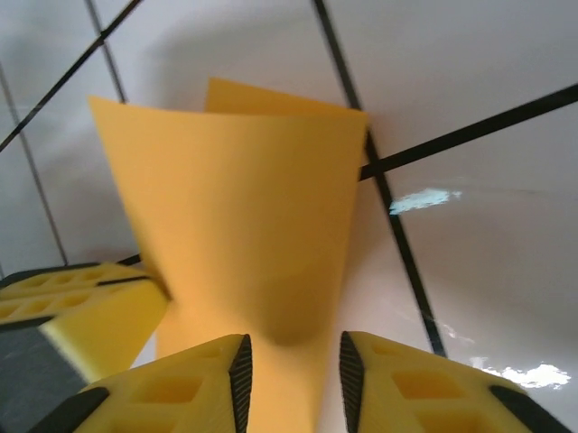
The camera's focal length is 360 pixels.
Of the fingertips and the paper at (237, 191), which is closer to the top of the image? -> The paper at (237, 191) is nearer the top of the image than the fingertips.
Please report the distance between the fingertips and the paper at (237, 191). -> About 2.2 inches straight-line.
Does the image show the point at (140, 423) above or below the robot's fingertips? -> In the image, the point at (140, 423) is below the robot's fingertips.
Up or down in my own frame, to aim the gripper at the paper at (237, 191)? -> It's up.
